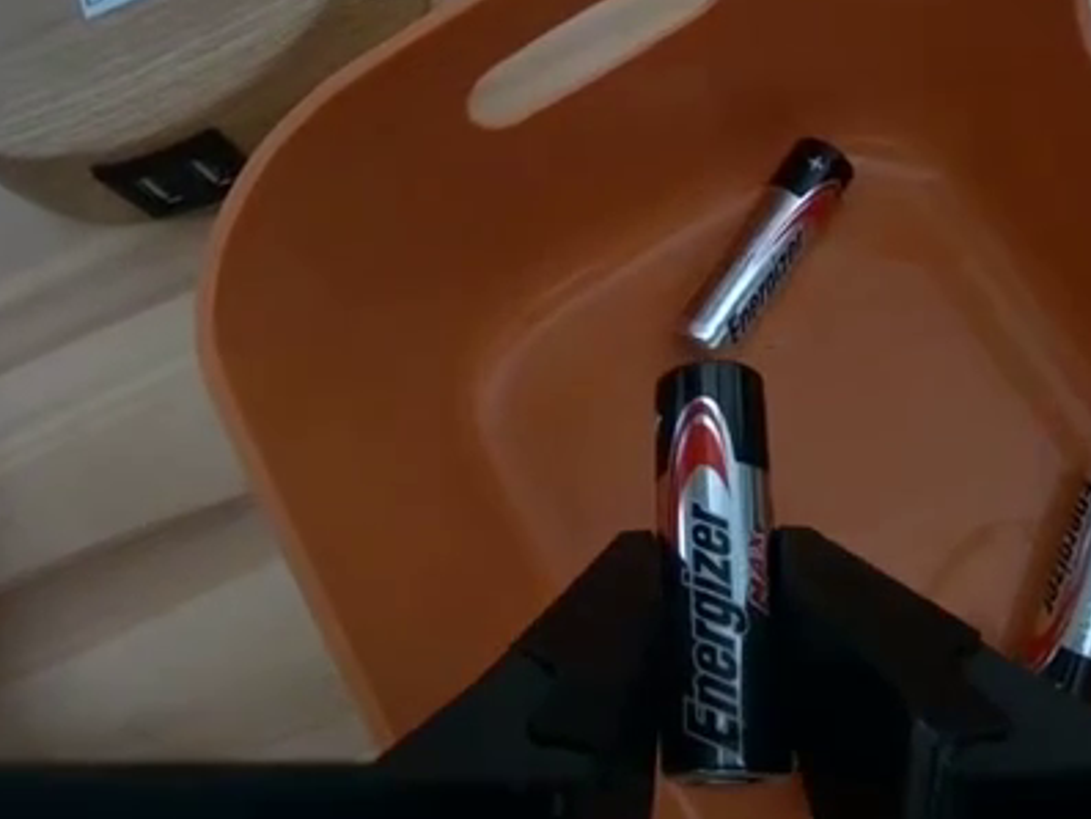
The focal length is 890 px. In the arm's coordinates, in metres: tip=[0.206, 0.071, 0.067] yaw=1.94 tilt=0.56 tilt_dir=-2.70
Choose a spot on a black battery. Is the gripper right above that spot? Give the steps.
Black battery: pixel (721, 735)
Spot straight below the gripper: (703, 573)
Error right in the picture ~ 0.002 m
Error up in the picture ~ -0.018 m
Picture right, in the arm's axes = (cos(yaw), sin(yaw)) = (cos(1.94), sin(1.94)) = (-0.361, 0.933)
Picture up, in the arm's axes = (-sin(yaw), cos(yaw)) = (-0.933, -0.361)
Move = error right * picture right + error up * picture up = 0.002 * (-0.361, 0.933) + (-0.018) * (-0.933, -0.361) = (0.016, 0.008) m
New position = tip + move = (0.206, 0.071) + (0.016, 0.008) = (0.222, 0.079) m
Length of the move = sqrt(0.016**2 + 0.008**2) = 0.018 m
Lined up (within 0.02 m)? 0.018 < 0.02, so yes
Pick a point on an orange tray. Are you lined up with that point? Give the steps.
Orange tray: pixel (1040, 322)
Spot straight below the gripper: (703, 573)
Error right in the picture ~ 0.071 m
Error up in the picture ~ 0.052 m
Picture right, in the arm's axes = (cos(yaw), sin(yaw)) = (cos(1.94), sin(1.94)) = (-0.361, 0.933)
Picture up, in the arm's axes = (-sin(yaw), cos(yaw)) = (-0.933, -0.361)
Move = error right * picture right + error up * picture up = 0.071 * (-0.361, 0.933) + 0.052 * (-0.933, -0.361) = (-0.074, 0.047) m
New position = tip + move = (0.206, 0.071) + (-0.074, 0.047) = (0.132, 0.118) m
Length of the move = sqrt((-0.074)**2 + 0.047**2) = 0.088 m
Lined up (within 0.02 m)? 0.088 >= 0.02, so no
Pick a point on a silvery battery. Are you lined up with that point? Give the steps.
Silvery battery: pixel (814, 177)
Spot straight below the gripper: (703, 573)
Error right in the picture ~ 0.027 m
Error up in the picture ~ 0.080 m
Picture right, in the arm's axes = (cos(yaw), sin(yaw)) = (cos(1.94), sin(1.94)) = (-0.361, 0.933)
Picture up, in the arm's axes = (-sin(yaw), cos(yaw)) = (-0.933, -0.361)
Move = error right * picture right + error up * picture up = 0.027 * (-0.361, 0.933) + 0.080 * (-0.933, -0.361) = (-0.084, -0.004) m
New position = tip + move = (0.206, 0.071) + (-0.084, -0.004) = (0.122, 0.067) m
Length of the move = sqrt((-0.084)**2 + (-0.004)**2) = 0.084 m
Lined up (within 0.02 m)? 0.084 >= 0.02, so no
